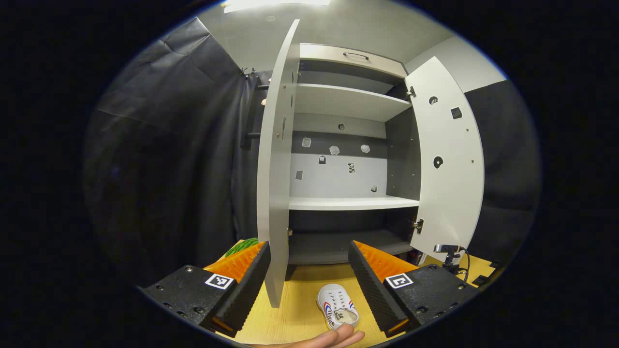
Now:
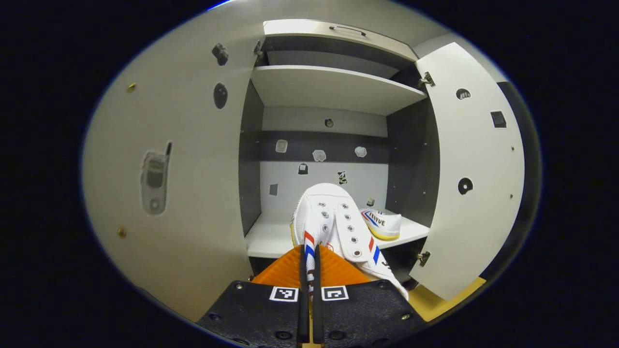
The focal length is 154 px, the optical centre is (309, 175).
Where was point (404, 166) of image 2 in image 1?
[398, 159]
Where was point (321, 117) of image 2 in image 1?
[335, 122]
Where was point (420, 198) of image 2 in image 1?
[411, 179]
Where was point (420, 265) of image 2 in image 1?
[418, 233]
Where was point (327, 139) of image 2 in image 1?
[340, 138]
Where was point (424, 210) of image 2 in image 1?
[414, 188]
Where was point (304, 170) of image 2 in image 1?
[323, 161]
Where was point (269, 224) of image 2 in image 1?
[299, 197]
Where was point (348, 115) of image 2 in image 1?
[355, 121]
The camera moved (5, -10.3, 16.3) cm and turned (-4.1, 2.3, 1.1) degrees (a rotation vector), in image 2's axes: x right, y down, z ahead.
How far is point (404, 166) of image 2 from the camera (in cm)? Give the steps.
In image 1: (398, 159)
Lens distortion: too large to triangulate
Depth by eye ≈ 45.1 cm
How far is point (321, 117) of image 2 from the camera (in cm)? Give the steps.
In image 1: (335, 122)
Lens distortion: too large to triangulate
Depth by eye ≈ 50.2 cm
